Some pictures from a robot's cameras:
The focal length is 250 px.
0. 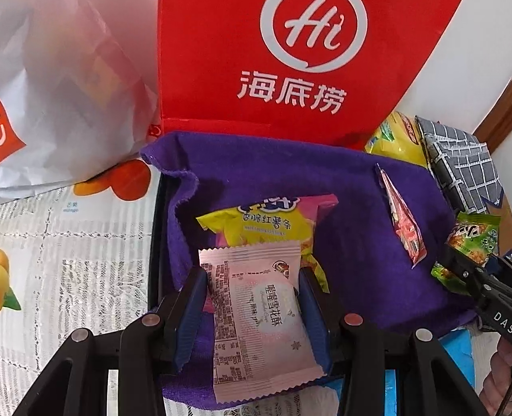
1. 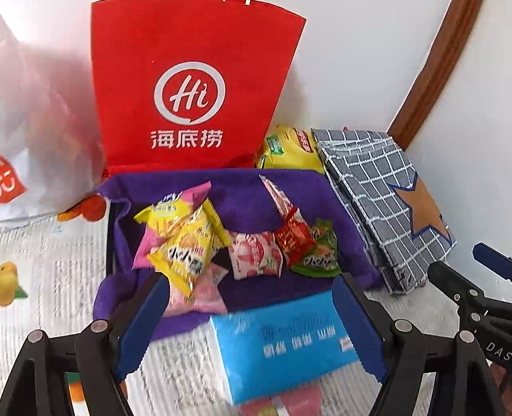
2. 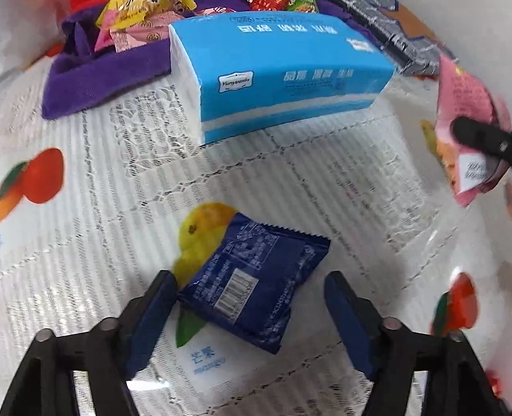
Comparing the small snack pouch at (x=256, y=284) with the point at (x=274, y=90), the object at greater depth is the point at (x=274, y=90).
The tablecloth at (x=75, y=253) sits 11.5 cm from the camera.
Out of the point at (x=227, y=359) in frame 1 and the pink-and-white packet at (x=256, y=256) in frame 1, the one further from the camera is the pink-and-white packet at (x=256, y=256) in frame 1.
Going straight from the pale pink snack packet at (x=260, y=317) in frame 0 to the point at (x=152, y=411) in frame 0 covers 6.6 cm.
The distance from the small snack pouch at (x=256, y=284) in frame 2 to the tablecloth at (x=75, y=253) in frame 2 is 10.6 cm.
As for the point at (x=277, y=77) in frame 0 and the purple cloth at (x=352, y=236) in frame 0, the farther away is the purple cloth at (x=352, y=236) in frame 0.
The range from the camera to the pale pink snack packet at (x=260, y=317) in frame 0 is 10.0 cm.
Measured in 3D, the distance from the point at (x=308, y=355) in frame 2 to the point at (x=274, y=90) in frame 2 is 14.6 cm.
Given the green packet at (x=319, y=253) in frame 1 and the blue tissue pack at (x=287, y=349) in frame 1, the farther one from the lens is the green packet.
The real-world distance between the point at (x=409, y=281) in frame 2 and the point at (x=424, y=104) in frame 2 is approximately 22.6 cm.
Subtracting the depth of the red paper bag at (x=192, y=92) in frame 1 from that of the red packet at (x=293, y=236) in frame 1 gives 5.6 cm.
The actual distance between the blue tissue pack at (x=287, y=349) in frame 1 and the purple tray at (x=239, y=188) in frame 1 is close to 24.6 cm.
